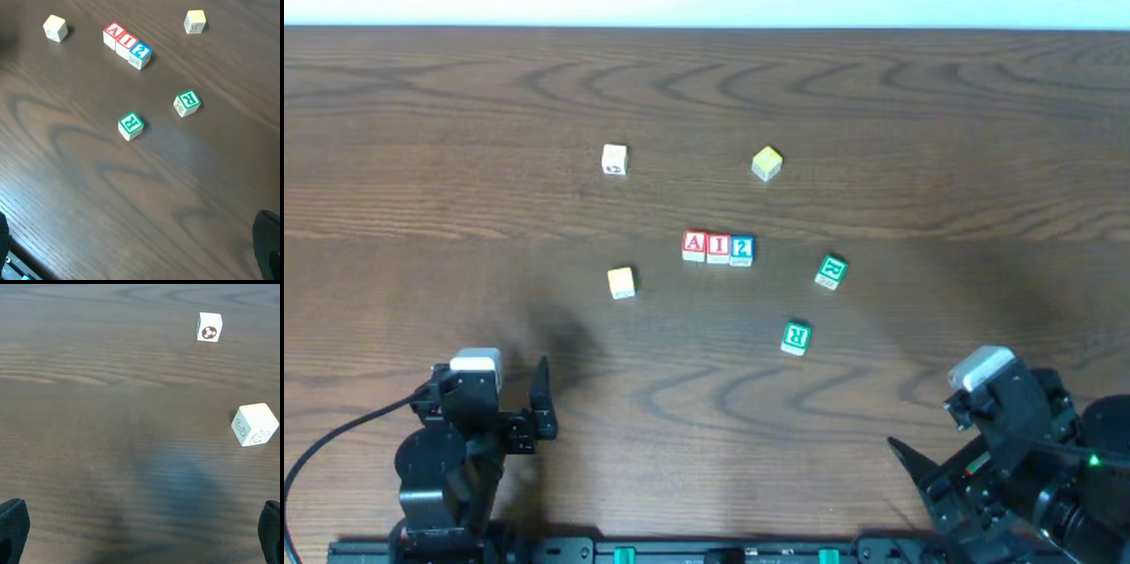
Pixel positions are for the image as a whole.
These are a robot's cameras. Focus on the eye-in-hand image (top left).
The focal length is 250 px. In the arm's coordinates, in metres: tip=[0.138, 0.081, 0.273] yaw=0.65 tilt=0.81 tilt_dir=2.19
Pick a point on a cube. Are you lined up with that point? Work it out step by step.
Cube: at (112, 35)
Spot straight below the gripper: (119, 236)
Offset right in the image ≈ -0.021 m
Offset up in the image ≈ 0.331 m
Image right, in the arm's axes = (cos(yaw), sin(yaw)) = (cos(0.65), sin(0.65)) = (0.796, 0.605)
Image up, in the arm's axes = (-sin(yaw), cos(yaw)) = (-0.605, 0.796)
Move = offset right · image right + offset up · image up = -0.021 · (0.796, 0.605) + 0.331 · (-0.605, 0.796) = (-0.217, 0.251) m
Goal = tip + move = (0.138, 0.081) + (-0.217, 0.251) = (-0.079, 0.332) m
Distance to move = √((-0.217)² + 0.251²) = 0.332 m
Lined up (within 0.02 m)? 0.332 ≥ 0.02, so no
